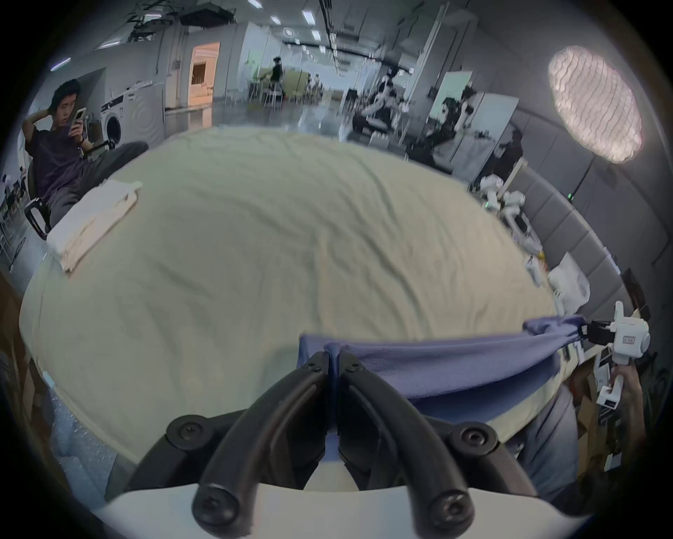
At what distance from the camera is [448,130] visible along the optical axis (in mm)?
1929

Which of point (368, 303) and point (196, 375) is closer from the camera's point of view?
point (196, 375)

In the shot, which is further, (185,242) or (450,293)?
(450,293)

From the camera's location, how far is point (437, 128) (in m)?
2.01

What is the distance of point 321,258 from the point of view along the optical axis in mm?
302

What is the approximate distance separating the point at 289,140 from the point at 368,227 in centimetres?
56.8

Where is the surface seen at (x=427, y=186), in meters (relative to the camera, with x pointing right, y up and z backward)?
(0.357, 0.328, -0.687)

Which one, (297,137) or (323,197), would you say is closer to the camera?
(323,197)

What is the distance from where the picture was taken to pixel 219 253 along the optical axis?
0.847 ft

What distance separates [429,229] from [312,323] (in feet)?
1.26

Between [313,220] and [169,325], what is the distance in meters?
0.28

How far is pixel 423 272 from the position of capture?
34.5 cm

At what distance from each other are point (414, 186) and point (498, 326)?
0.53 meters

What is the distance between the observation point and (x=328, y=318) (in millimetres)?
242

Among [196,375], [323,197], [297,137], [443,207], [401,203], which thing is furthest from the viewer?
[297,137]

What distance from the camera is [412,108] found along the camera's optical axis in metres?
3.82

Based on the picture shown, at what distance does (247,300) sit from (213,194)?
27.1 centimetres

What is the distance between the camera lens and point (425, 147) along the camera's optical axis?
2205 mm

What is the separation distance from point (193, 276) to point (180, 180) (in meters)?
0.33

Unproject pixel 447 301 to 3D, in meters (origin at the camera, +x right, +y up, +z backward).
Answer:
(0.196, -0.056, -0.313)

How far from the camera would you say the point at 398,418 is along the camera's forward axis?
5.4cm

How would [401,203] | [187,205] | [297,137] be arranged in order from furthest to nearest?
1. [297,137]
2. [401,203]
3. [187,205]

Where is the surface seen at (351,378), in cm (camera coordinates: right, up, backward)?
(0.6, -4.8, -8.0)
